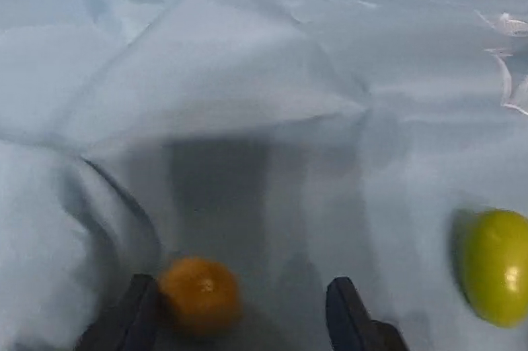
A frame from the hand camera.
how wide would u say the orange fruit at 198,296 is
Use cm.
Best guess: 2.2 centimetres.

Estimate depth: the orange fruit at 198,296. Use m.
Maybe 0.120 metres.

